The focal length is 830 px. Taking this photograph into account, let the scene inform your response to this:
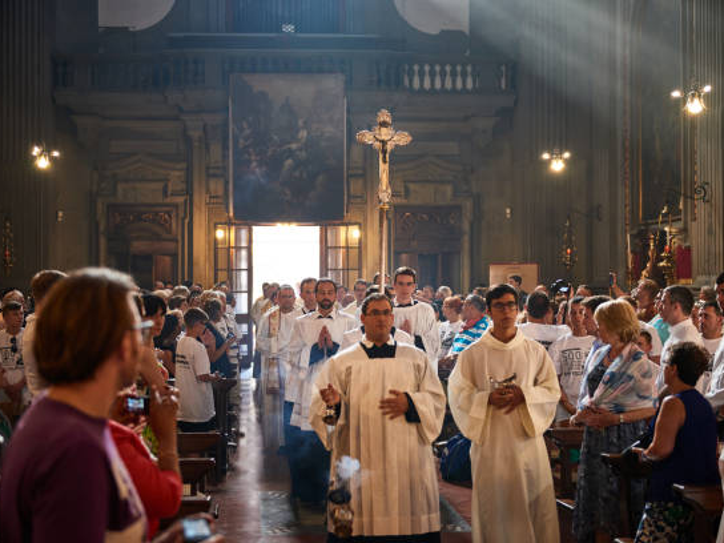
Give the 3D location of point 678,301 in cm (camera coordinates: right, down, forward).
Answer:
(248, 24, 645)

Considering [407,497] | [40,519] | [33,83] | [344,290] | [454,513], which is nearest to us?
[40,519]

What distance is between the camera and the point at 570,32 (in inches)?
656

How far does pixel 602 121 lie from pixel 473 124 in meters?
3.98

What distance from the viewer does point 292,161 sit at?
61.2 feet

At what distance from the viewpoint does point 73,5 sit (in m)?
20.2

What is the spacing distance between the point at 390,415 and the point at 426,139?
15121mm

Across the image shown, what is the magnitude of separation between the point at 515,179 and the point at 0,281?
1134 cm

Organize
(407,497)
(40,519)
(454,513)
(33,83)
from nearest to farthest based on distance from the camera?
(40,519), (407,497), (454,513), (33,83)

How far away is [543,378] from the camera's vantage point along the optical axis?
509 cm

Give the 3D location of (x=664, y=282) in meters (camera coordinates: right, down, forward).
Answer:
(4.63, 0.17, 12.55)

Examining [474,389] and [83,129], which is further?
[83,129]

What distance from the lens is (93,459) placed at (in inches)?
74.4

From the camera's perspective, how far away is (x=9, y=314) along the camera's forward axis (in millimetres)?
7374

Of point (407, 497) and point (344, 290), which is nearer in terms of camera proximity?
point (407, 497)

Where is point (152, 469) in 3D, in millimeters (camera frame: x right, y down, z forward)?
(-641, 605, 2542)

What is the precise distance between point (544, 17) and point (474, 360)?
14.3m

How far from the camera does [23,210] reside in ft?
57.1

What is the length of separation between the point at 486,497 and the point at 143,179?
15572 mm

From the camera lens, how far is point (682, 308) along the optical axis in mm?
6452

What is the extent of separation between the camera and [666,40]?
12.9 m

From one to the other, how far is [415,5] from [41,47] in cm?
897
